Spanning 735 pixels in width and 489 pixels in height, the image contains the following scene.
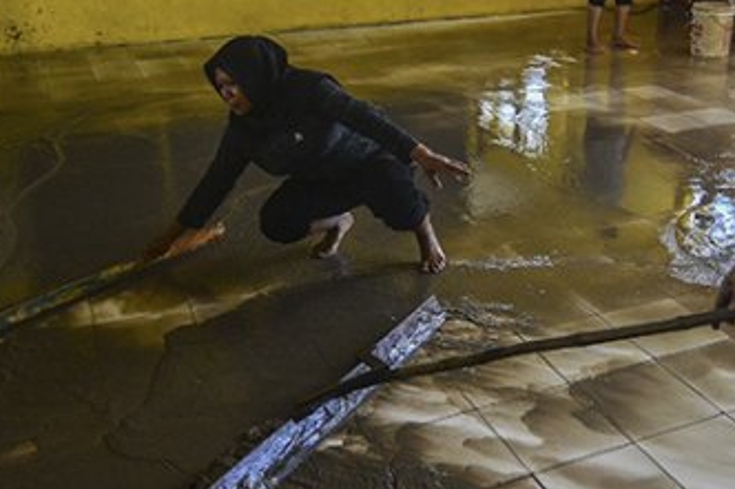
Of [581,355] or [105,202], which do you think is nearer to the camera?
[581,355]

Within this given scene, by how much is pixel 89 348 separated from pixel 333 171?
3.91 ft

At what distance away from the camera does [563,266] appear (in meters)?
4.20

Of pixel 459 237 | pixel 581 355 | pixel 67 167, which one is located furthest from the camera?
pixel 67 167

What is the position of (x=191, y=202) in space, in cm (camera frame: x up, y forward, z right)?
(19, 397, -73)

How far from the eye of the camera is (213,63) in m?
3.60

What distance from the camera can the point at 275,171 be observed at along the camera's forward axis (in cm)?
396

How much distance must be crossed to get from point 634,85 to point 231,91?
4.55m

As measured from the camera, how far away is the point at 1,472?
303cm

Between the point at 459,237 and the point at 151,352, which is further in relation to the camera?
the point at 459,237

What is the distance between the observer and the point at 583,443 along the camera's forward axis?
9.72 feet

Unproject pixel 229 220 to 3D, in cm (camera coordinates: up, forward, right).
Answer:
(13, 484, -70)

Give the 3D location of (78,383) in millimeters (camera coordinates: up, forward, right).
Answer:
(-493, 3471, -1027)

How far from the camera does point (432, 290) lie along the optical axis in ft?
13.2

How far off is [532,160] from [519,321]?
206cm

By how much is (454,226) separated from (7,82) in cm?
457

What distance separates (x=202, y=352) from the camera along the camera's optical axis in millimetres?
3629

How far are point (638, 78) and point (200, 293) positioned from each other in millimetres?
4712

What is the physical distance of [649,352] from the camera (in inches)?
135

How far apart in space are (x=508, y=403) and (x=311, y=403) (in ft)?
2.24

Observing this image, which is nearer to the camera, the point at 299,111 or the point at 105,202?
the point at 299,111

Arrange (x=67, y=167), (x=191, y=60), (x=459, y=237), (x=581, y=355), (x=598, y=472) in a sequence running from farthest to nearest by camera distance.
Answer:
(x=191, y=60)
(x=67, y=167)
(x=459, y=237)
(x=581, y=355)
(x=598, y=472)

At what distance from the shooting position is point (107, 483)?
116 inches
